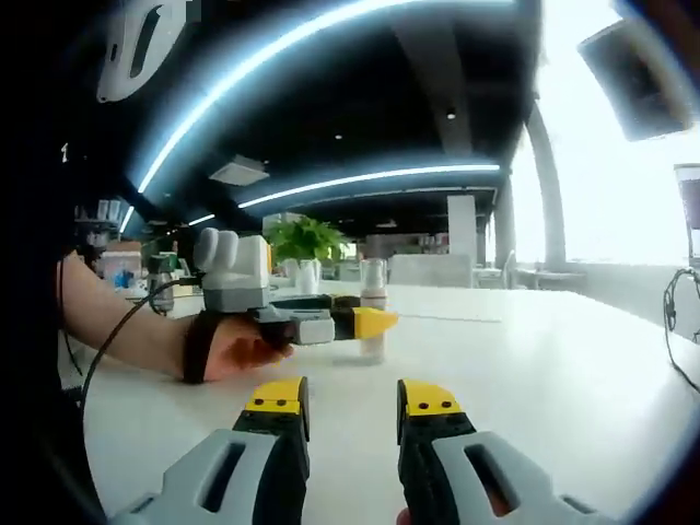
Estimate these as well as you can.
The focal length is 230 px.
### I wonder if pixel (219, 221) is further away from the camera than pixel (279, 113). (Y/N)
Y

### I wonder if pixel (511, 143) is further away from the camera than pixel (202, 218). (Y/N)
N

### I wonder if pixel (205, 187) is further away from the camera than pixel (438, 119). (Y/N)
Y

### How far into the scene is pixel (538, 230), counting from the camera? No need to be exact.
about 2.2 meters

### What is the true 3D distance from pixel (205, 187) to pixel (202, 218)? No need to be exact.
about 1.2 meters

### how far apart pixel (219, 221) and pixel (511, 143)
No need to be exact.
about 6.2 meters

